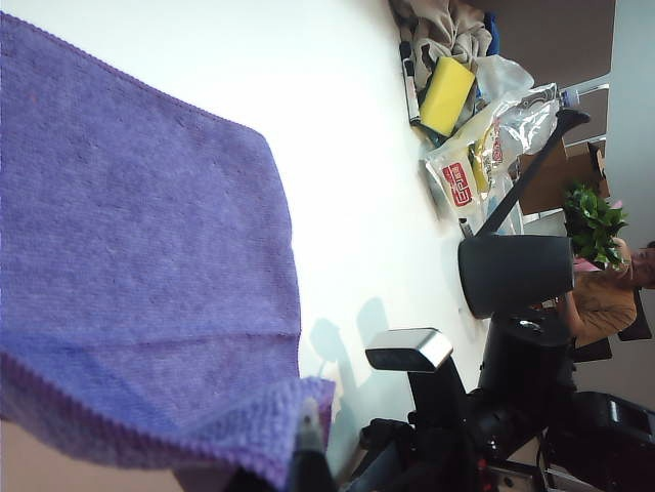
<question>Does the camera see the spot at pixel (x=207, y=342) at a greater distance than the spot at pixel (x=634, y=26)? Answer yes or no.</question>
<answer>No</answer>
<question>Does the camera see the spot at pixel (x=505, y=368) at a greater distance than the spot at pixel (x=567, y=310)? Answer yes or no.</question>
<answer>No</answer>
<question>Does the camera see the spot at pixel (x=487, y=88) at a greater distance than the spot at pixel (x=214, y=360)? Answer yes or no.</question>
<answer>Yes</answer>
<question>How far does the spot at pixel (x=313, y=308) sit from the spot at pixel (x=505, y=368)?</question>
<answer>16.2 centimeters</answer>
